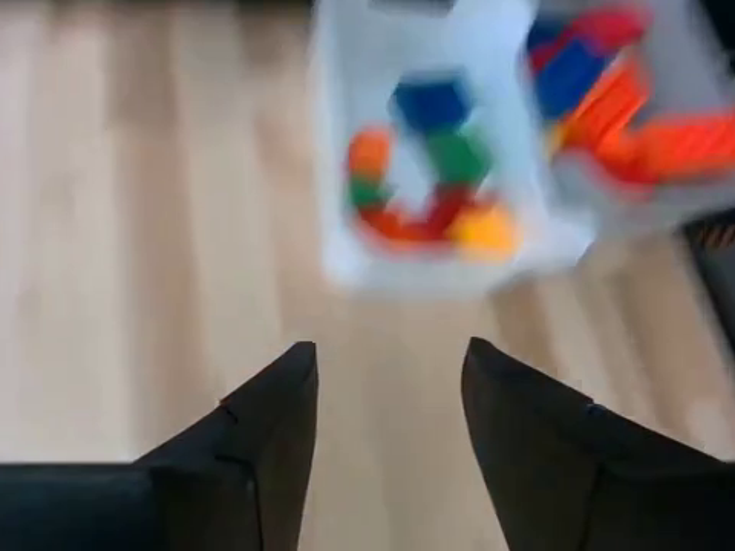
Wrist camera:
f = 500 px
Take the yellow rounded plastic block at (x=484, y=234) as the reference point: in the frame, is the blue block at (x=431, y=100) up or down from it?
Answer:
up
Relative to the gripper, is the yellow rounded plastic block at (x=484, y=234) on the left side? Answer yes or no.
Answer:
no
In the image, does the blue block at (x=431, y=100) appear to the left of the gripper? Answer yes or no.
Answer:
no
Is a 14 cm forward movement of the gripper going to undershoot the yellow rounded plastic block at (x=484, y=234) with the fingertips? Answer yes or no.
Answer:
yes
